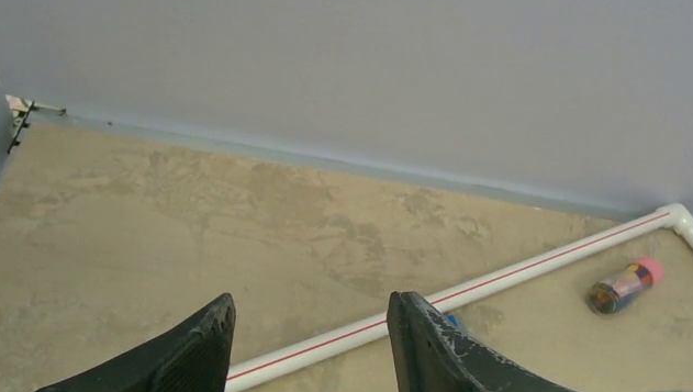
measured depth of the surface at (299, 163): 65cm.
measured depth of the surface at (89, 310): 47cm.
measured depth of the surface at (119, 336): 46cm.
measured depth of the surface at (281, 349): 48cm.
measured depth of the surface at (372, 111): 58cm.
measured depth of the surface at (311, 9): 47cm.
